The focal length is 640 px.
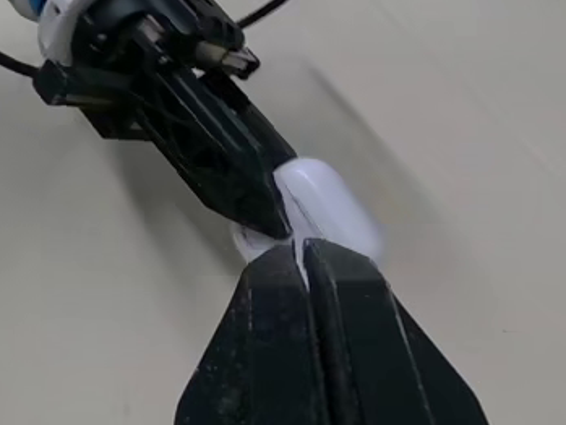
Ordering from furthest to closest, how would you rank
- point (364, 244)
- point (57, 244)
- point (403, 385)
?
point (57, 244) > point (364, 244) > point (403, 385)

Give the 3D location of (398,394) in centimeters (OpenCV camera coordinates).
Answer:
(1.1, 1.8, 6.5)

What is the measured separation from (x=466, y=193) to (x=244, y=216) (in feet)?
0.464

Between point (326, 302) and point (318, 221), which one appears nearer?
point (326, 302)

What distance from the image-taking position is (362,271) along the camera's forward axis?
0.265 feet

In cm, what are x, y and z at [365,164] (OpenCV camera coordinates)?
(4.1, -2.4, 32.0)

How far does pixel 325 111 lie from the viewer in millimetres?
344

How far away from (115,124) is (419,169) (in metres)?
0.156

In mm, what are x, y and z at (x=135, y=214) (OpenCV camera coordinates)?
(-69, 1, 292)

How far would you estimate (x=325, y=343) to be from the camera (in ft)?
0.235

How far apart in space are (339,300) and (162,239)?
21.9cm

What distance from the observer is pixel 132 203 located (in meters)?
0.296

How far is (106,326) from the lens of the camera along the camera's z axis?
0.255m

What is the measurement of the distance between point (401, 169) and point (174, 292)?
0.130 meters

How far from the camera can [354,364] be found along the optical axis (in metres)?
0.067

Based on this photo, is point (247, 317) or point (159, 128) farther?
point (159, 128)

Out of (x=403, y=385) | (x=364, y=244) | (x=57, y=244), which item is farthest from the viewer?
(x=57, y=244)

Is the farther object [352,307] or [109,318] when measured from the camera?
[109,318]

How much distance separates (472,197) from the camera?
310 mm

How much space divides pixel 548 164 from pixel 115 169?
217 mm

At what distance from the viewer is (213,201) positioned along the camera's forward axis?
22.0cm

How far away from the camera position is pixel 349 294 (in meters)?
0.075

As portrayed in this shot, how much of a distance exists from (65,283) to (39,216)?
0.133 feet
